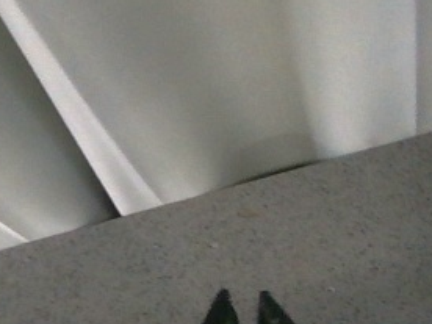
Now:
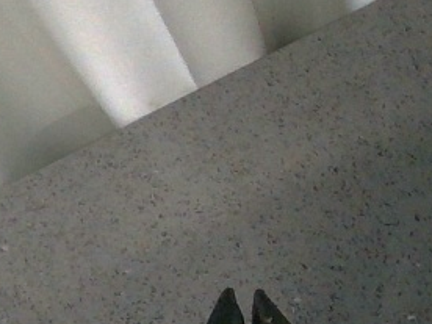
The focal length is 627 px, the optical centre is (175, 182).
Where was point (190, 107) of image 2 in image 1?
[406, 150]
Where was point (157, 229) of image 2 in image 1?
[365, 256]
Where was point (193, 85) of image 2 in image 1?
[413, 131]
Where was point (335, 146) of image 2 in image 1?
out of view
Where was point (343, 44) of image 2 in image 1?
out of view
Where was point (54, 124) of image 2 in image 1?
[269, 143]
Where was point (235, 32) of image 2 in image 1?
out of view
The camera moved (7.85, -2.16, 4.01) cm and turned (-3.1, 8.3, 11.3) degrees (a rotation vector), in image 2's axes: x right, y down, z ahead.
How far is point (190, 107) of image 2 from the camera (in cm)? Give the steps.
Match in image 1: (406, 150)
Lens distortion: small
Without the rotation = (406, 150) rotated by (3.1, -8.3, -11.3) degrees = (296, 84)
Shift in x = 296 - 190 = 106 px
Pixels from centre = 296 - 175 = 121 px
Depth = (focal length * move right - pixels from centre * move ahead) / shift = (627 * 7.85 - 121 * 4.01) / 106 = (4921.95 - 485.21) / 106 = 4436.74 / 106 = 41.9 cm
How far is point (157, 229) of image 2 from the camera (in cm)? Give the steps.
Match in image 1: (365, 256)
Lens distortion: small
Without the rotation = (365, 256) rotated by (3.1, -8.3, -11.3) degrees = (276, 192)
Shift in x = 276 - 157 = 119 px
Pixels from centre = 276 - 175 = 101 px
Depth = (focal length * move right - pixels from centre * move ahead) / shift = (627 * 7.85 - 101 * 4.01) / 119 = (4921.95 - 405.01) / 119 = 4516.94 / 119 = 38.0 cm
